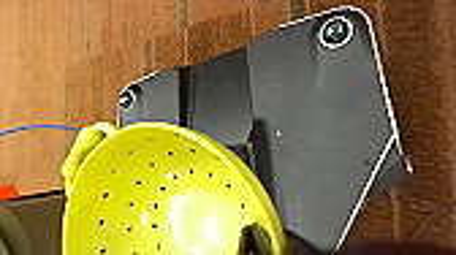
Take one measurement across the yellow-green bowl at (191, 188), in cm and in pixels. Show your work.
Real span ≈ 10.4 cm
Edge pixels: (66, 188), (261, 188)
Span in pixels = 261 − 66 = 195 px
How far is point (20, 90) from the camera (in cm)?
156.4
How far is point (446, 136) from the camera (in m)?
0.56
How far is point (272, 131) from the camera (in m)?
0.45
